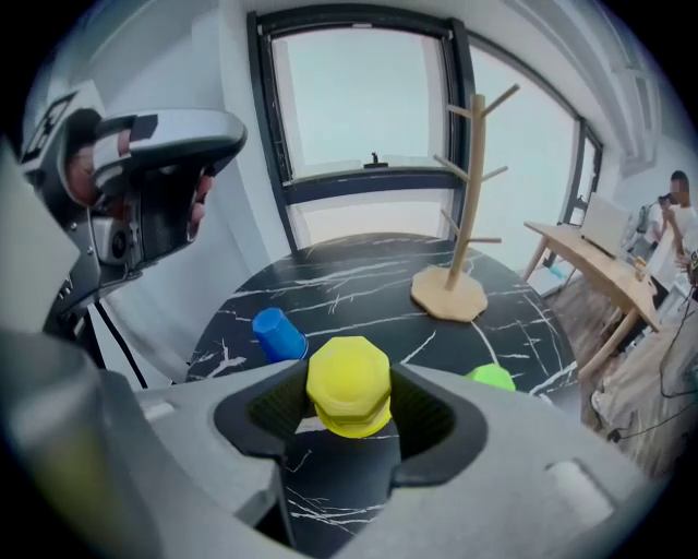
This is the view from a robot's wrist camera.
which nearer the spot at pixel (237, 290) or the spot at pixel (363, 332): the spot at pixel (363, 332)
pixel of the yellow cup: (347, 385)
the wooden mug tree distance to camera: 198 mm
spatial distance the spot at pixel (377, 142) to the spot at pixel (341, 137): 170 mm
